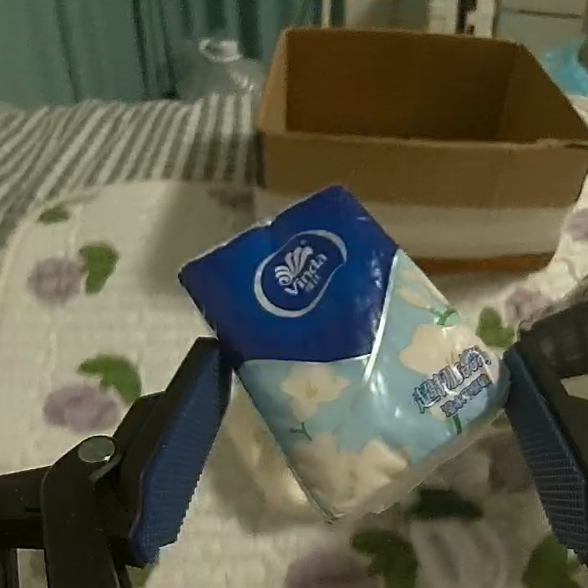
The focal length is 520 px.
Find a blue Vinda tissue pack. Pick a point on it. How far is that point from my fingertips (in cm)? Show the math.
Where the fingertips would meet: pixel (361, 352), depth ≈ 13.1 cm
Blue Vinda tissue pack: pixel (366, 373), depth ≈ 10.2 cm
Forward = object depth - fingertip depth = 10.2 - 13.1 = -2.9 cm
Right of the fingertips ≈ 0.1 cm
Down from the fingertips ≈ -0.3 cm
Straight-line distance = √(forward² + right² + down²) = √((-2.9)² + 0.1² + (-0.3)²) = 2.9 cm
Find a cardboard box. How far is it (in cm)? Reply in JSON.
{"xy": [495, 181], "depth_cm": 30.7}
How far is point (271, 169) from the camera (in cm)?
29.4
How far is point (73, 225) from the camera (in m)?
0.35
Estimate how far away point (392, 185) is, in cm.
30.2
